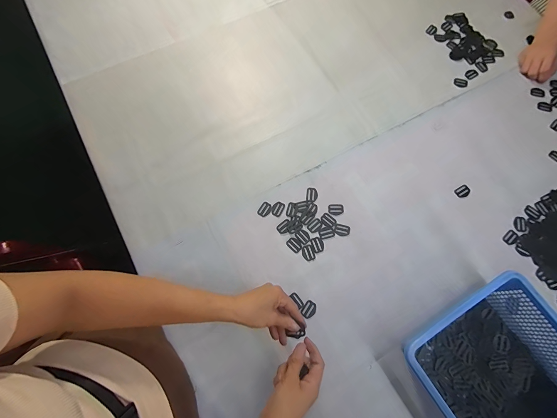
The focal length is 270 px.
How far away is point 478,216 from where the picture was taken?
0.56 meters

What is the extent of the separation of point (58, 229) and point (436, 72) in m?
1.09

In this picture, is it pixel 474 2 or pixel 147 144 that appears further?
pixel 474 2

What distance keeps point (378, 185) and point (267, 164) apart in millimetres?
251

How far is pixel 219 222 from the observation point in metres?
0.57

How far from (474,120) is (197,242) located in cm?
68.8

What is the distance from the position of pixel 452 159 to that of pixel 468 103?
0.15m

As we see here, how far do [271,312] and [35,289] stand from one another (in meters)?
0.28

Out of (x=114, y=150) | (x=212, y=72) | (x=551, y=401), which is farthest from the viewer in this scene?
(x=212, y=72)

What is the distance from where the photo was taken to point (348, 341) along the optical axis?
20.05 inches

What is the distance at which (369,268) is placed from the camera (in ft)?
1.77

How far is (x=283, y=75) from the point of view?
67.5 centimetres

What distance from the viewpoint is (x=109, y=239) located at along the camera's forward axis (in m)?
0.82

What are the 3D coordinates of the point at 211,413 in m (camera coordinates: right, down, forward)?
(-0.117, 0.355, 0.463)

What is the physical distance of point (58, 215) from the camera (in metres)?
0.75

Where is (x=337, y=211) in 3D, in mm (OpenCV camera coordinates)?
(128, 6, 575)

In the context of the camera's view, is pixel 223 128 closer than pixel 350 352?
No

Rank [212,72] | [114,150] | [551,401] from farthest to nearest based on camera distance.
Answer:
[212,72] → [114,150] → [551,401]

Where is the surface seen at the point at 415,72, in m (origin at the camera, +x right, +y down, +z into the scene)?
(0.343, -0.343, 0.667)

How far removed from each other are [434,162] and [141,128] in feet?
2.25

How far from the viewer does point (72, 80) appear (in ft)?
2.22

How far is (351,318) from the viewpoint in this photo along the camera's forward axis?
0.52 metres

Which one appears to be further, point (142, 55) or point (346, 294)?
point (142, 55)
